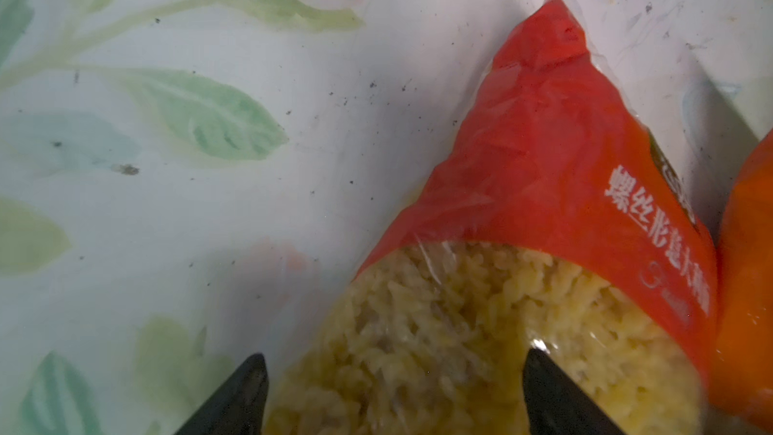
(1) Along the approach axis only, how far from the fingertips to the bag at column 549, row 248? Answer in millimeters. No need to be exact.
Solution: 9 millimeters
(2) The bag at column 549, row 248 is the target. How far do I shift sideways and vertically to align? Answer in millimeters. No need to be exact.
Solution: 43 millimeters right; 32 millimeters up
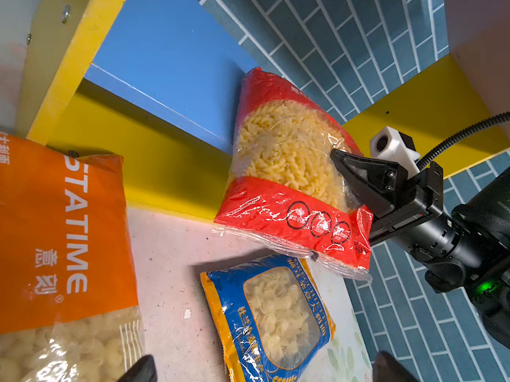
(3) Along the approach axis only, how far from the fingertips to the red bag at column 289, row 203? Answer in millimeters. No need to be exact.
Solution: 134 millimeters
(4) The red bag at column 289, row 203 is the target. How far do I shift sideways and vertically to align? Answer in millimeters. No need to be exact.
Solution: 24 millimeters right; 0 millimeters up
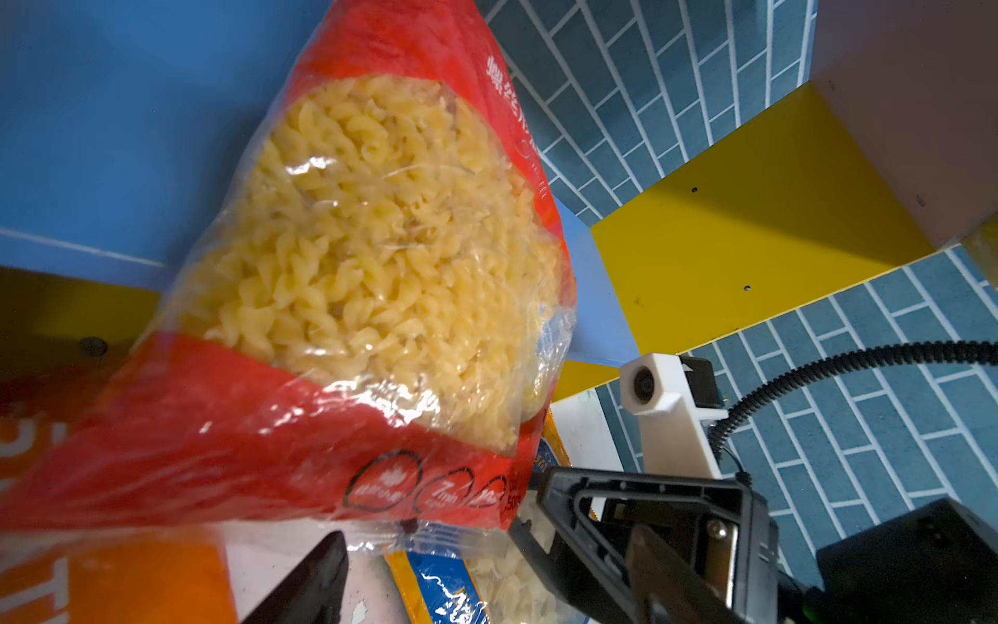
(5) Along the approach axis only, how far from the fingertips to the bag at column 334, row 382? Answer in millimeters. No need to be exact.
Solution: 8 millimeters
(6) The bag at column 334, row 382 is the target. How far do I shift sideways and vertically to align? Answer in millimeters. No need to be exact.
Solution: 34 millimeters left; 43 millimeters up
